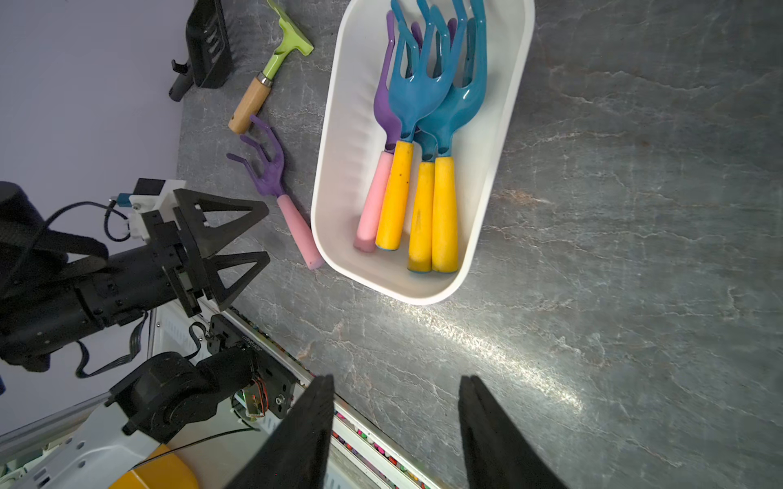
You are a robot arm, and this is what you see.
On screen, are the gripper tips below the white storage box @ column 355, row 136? yes
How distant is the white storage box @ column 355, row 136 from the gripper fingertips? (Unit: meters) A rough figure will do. 0.25 m
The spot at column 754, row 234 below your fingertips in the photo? no
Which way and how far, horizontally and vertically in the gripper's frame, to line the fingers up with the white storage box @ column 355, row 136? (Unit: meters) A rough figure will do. 0.04 m to the left; 0.05 m up
